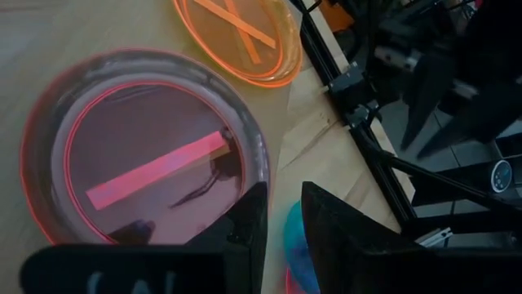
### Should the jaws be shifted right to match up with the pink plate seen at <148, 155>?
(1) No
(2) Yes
(1) No

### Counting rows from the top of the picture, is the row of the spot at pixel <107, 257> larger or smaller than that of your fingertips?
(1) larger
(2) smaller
(1) larger

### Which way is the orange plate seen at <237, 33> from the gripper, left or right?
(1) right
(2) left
(2) left

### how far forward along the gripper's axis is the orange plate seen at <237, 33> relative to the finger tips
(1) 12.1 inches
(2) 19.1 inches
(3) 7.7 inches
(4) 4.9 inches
(3) 7.7 inches

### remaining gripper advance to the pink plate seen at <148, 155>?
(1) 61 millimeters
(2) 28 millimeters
(1) 61 millimeters

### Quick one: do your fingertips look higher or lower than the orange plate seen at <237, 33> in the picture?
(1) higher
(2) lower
(2) lower

